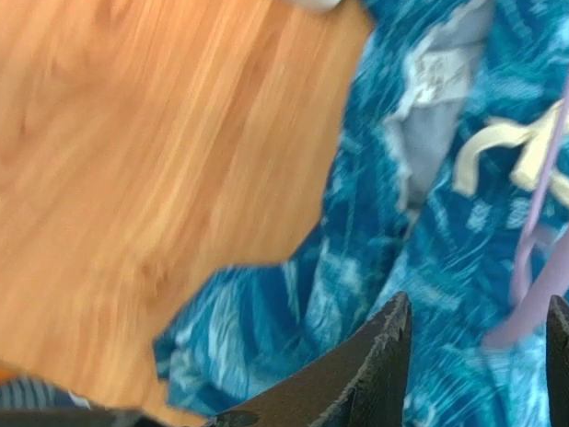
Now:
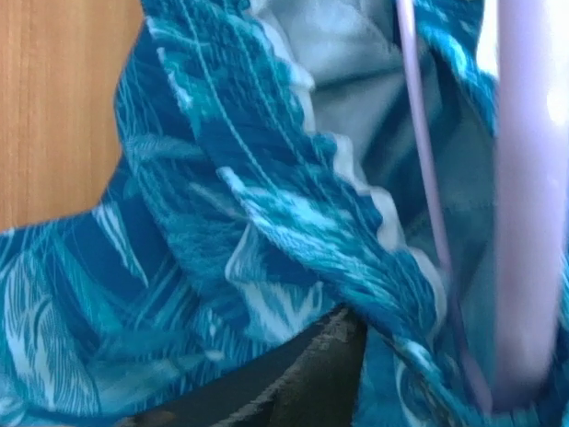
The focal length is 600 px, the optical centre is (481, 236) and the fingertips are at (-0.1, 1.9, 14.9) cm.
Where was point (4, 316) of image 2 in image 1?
[211, 315]
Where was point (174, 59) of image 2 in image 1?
[345, 158]
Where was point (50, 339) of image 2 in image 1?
[231, 338]
